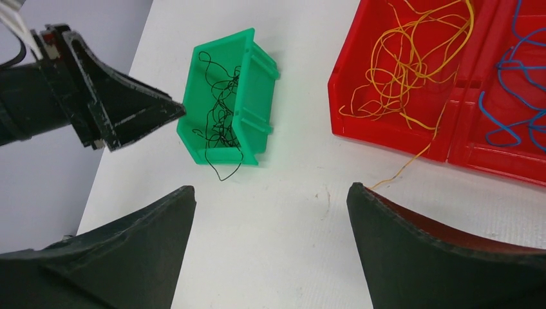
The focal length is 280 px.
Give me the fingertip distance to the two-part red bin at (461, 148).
18.9 centimetres.

